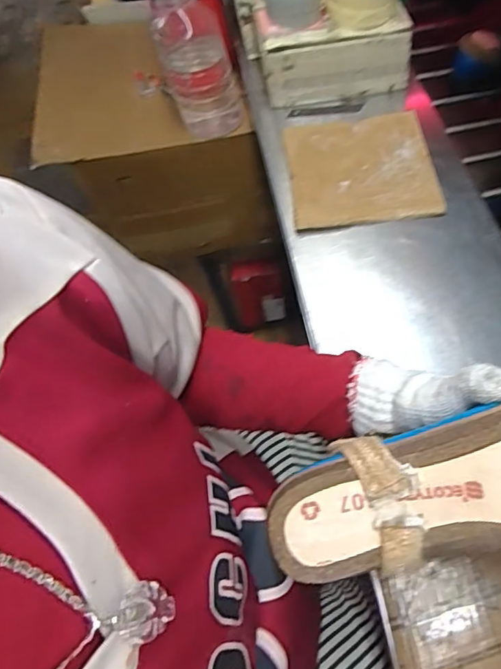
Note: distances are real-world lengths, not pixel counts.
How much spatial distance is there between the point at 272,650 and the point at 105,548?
8.63 inches

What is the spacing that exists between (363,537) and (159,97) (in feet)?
2.572

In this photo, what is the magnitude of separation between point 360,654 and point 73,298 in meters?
0.409

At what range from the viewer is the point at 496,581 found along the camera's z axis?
1.191ft

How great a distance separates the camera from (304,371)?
15.20 inches

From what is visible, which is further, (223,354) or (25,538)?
(223,354)

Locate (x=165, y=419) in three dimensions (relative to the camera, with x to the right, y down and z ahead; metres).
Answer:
(-0.037, 0.041, 0.292)

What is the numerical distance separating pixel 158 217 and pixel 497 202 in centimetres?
57.9

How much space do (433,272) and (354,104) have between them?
0.293 meters

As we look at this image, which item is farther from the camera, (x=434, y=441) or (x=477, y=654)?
(x=477, y=654)

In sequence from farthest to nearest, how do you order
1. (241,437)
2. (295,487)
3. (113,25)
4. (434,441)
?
(113,25), (241,437), (295,487), (434,441)

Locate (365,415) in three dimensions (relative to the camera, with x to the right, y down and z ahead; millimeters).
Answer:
(87, 54, 348)

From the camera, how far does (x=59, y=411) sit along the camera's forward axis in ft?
0.763

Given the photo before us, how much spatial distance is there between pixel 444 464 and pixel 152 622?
0.150 meters

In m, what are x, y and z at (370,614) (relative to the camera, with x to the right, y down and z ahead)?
(0.123, 0.256, 0.485)

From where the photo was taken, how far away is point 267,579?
395 millimetres

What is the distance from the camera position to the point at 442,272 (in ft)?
1.606

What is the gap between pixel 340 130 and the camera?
60.4 centimetres

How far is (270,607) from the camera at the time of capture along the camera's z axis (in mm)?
389

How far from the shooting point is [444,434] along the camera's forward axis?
0.264 meters

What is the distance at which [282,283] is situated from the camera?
1155mm

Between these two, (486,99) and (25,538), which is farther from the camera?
(486,99)

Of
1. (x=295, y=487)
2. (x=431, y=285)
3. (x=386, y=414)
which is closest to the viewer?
(x=295, y=487)
